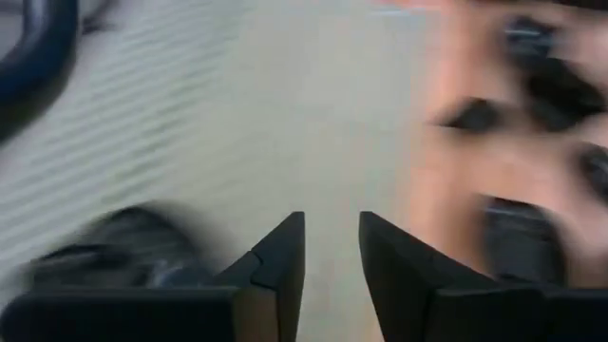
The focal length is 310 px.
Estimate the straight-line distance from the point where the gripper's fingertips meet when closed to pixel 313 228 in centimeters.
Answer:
20.9

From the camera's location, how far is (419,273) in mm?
64

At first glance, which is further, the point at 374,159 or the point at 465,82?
the point at 465,82

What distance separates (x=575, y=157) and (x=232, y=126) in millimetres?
387

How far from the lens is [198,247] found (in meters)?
0.31

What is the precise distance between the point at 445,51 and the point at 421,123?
0.13 m

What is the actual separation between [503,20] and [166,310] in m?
0.53

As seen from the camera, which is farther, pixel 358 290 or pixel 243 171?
pixel 243 171

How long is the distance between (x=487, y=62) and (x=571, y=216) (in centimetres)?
21.4

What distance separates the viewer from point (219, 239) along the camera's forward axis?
313 mm

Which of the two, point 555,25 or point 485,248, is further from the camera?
point 555,25

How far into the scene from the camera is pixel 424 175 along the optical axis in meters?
0.34

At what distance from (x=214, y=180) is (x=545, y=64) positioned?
41.1cm

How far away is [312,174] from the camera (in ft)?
1.12

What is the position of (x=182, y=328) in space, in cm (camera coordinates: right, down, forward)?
(-1.5, 1.8, 3.6)

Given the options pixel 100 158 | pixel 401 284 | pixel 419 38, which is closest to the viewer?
pixel 401 284

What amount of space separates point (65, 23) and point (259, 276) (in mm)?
571

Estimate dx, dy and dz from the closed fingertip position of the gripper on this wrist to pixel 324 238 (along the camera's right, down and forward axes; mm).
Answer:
(8, 46, 201)

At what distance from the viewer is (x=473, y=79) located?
0.39 meters

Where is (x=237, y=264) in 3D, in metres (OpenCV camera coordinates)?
(-0.015, 0.020, 0.067)

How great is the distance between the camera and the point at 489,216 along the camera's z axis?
0.31 metres

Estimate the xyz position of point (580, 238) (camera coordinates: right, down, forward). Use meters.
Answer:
(0.272, 0.064, 0.301)

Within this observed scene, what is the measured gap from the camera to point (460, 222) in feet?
1.02

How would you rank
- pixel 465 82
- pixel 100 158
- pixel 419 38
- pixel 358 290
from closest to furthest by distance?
pixel 358 290 < pixel 100 158 < pixel 465 82 < pixel 419 38

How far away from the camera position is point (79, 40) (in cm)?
44.7

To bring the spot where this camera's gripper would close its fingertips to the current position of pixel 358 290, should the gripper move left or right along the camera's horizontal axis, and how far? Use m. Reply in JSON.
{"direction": "right", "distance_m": 0.039}

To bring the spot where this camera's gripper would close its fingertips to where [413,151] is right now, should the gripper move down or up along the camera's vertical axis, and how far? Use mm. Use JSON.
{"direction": "up", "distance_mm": 45}
